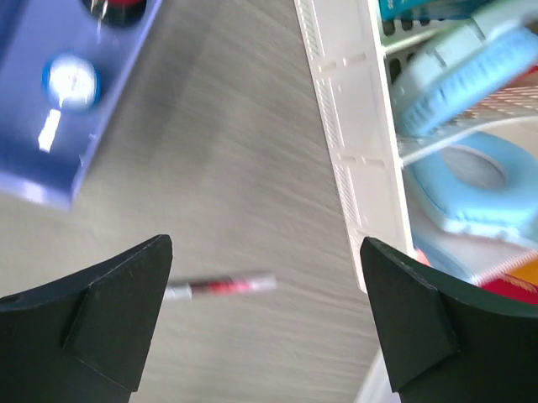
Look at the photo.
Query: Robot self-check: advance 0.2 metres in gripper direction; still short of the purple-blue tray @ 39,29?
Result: No
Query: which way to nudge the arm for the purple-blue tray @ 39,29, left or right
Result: Left
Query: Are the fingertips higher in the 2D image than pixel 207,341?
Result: Yes
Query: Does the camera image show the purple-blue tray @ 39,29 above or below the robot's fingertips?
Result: Above
